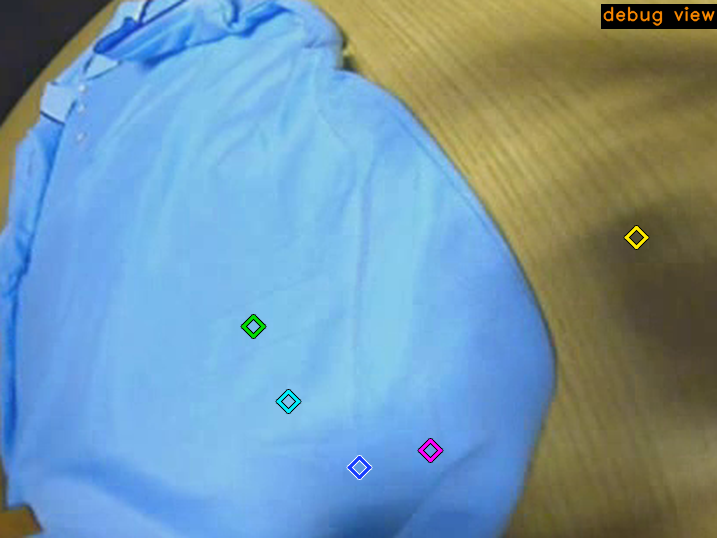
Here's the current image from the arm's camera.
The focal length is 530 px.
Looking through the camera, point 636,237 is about 13.0cm away.
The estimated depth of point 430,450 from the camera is 14.0cm.
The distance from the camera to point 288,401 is 17.2cm.
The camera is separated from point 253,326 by 19.1cm.
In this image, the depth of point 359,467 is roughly 15.0cm.
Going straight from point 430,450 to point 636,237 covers 9.0cm.
